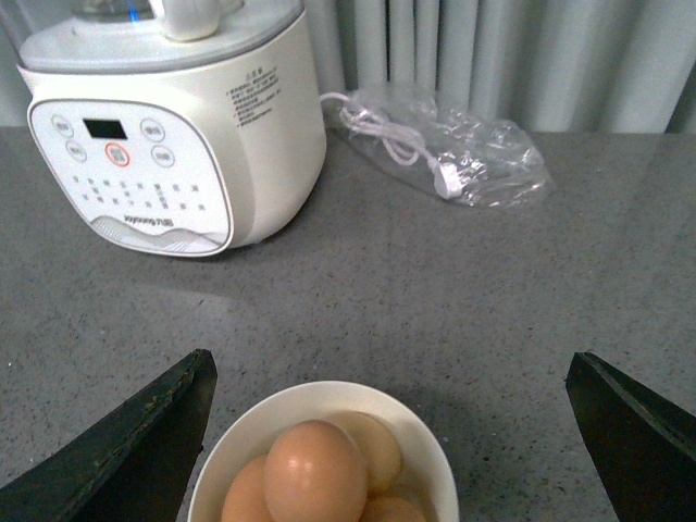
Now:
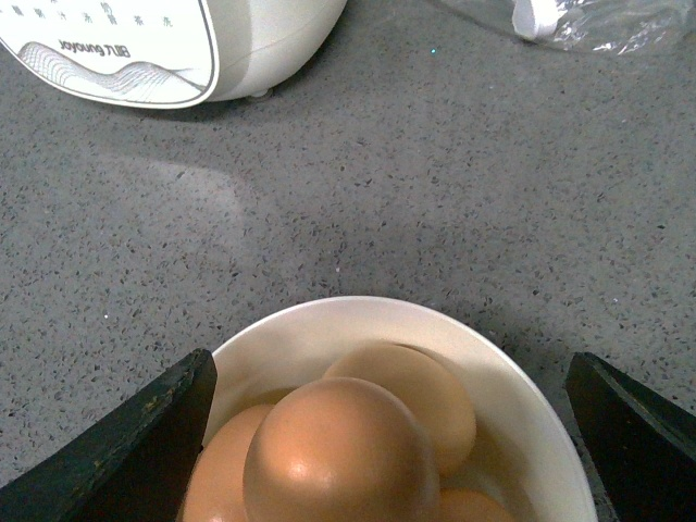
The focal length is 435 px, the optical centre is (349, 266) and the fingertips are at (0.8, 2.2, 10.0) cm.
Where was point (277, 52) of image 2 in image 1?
[271, 217]
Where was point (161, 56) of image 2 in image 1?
[194, 225]
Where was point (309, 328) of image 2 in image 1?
[294, 404]
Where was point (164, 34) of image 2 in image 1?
[199, 213]
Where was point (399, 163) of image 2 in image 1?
[357, 290]
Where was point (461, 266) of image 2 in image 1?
[398, 361]
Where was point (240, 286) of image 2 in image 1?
[247, 381]
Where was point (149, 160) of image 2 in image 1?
[178, 292]
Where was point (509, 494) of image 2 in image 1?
[423, 502]
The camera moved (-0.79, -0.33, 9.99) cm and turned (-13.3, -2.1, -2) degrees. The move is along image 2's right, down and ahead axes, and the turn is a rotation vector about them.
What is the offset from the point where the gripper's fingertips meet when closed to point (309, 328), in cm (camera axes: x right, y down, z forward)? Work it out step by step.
Same point in image 1: (294, 404)
Lens distortion: small
With the camera's turn undone = (294, 404) rotated by (13.3, 2.1, 2) degrees = (309, 297)
Shift in y = 297 - 328 = -31 px
Pixels from centre = 297 - 266 = 31 px
Depth = (focal length * move down - pixels from centre * move ahead) / shift = (435 * (-0.33) - 31 * 9.99) / (-31) = (-143.55 - 309.69) / (-31) = -453.24 / (-31) = 14.6 cm
Right of the camera = (x - centre x) * depth / focal length = (309 - 349) * 14.6 / 435 = -1.3 cm
Down from the camera = (y - centre y) * depth / focal length = (328 - 266) * 14.6 / 435 = 2.1 cm
Offset = (right, down, depth) - fingertips = (-1.3, 2.1, 14.6) - (0.8, 2.2, 10.0) = (-2.1, -0.1, 4.6) cm
Between the fingers? no
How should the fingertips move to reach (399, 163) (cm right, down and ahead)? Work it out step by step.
Same point in image 1: (357, 290)
Lens distortion: small
With the camera's turn undone = (357, 290) rotated by (13.3, 2.1, 2) degrees = (374, 189)
Shift in y = 189 - 163 = 26 px
Pixels from centre = 189 - 266 = -77 px
Depth = (focal length * move down - pixels from centre * move ahead) / shift = (435 * (-0.33) - (-77) * 9.99) / 26 = (-143.55 - (-769.23)) / 26 = 625.68 / 26 = 24.1 cm
Right of the camera = (x - centre x) * depth / focal length = (399 - 349) * 24.1 / 435 = 2.8 cm
Down from the camera = (y - centre y) * depth / focal length = (163 - 266) * 24.1 / 435 = -5.7 cm
Offset = (right, down, depth) - fingertips = (2.8, -5.7, 24.1) - (0.8, 2.2, 10.0) = (2.0, -7.9, 14.1) cm
Between the fingers? no
